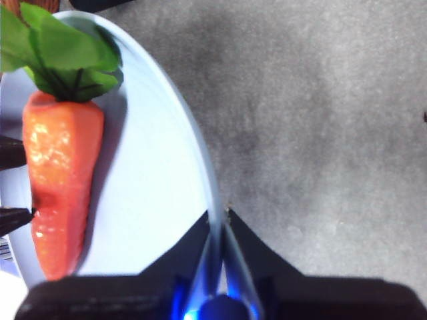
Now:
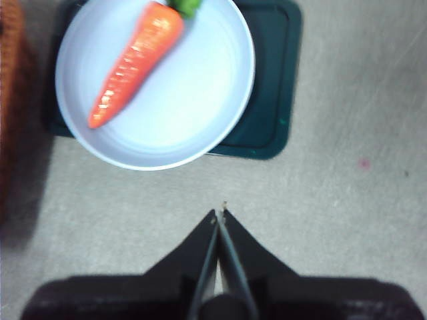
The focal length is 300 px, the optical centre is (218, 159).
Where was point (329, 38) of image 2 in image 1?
out of view
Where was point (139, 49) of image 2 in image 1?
out of view
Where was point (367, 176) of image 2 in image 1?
out of view
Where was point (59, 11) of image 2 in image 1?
out of view
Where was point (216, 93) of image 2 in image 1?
out of view
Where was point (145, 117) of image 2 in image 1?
out of view
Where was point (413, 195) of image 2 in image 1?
out of view
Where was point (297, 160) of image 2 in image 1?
out of view
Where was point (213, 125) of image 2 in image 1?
out of view
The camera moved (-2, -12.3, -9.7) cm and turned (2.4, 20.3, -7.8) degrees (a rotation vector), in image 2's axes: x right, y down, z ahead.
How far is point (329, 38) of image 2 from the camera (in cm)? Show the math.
Match in image 1: out of view, so can't triangulate
Depth by eye ≈ 29.5 cm
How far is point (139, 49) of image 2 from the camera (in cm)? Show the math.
Match in image 1: out of view, so can't triangulate
Depth by eye ≈ 28.3 cm
